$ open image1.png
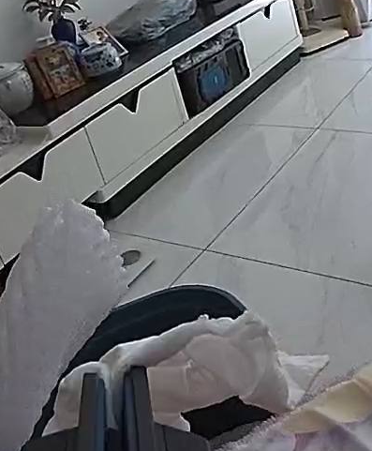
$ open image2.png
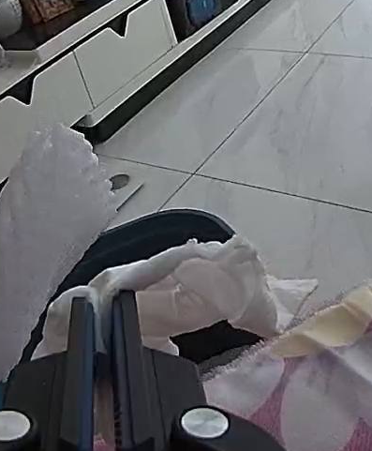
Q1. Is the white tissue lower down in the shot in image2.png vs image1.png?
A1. no

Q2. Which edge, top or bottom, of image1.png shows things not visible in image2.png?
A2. top

